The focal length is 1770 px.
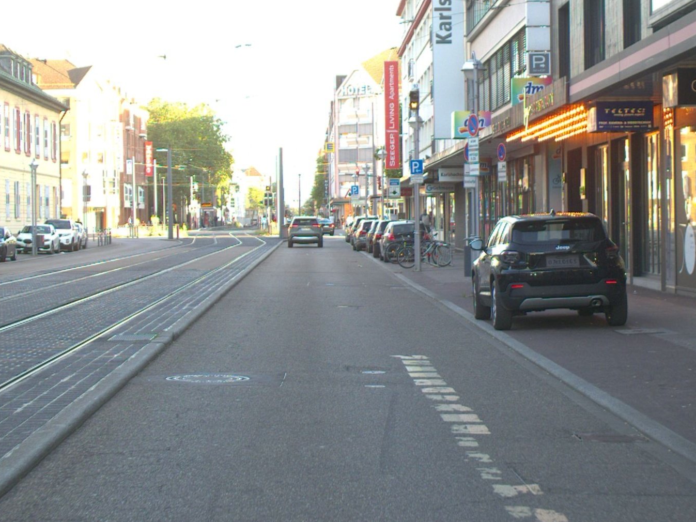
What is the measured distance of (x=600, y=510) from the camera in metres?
9.36

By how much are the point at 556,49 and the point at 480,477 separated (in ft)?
120

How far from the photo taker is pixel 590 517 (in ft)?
30.0

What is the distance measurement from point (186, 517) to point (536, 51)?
150ft

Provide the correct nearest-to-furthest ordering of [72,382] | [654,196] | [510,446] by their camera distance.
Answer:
[510,446], [72,382], [654,196]

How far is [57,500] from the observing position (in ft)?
30.9

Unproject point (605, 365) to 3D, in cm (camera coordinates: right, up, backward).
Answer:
(264, -107, -1826)

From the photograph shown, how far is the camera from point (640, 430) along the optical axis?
43.1 ft

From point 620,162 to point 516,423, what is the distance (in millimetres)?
27442

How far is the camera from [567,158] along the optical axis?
48722mm

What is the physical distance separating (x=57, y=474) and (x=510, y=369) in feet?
27.7

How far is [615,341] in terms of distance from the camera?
69.8 feet

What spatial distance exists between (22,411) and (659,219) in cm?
2427

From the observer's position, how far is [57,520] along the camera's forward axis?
888cm

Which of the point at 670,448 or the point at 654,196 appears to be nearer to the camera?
the point at 670,448

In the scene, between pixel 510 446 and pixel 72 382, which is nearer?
pixel 510 446

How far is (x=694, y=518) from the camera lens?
29.9 ft

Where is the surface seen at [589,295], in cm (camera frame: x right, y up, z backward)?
(315, -45, -2322)

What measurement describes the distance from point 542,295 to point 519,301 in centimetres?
35

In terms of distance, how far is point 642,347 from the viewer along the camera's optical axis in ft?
66.7

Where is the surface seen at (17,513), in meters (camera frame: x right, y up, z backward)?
(-1.68, -1.28, -9.01)

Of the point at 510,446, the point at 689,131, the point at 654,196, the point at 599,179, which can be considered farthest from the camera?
the point at 599,179

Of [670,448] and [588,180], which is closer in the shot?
[670,448]
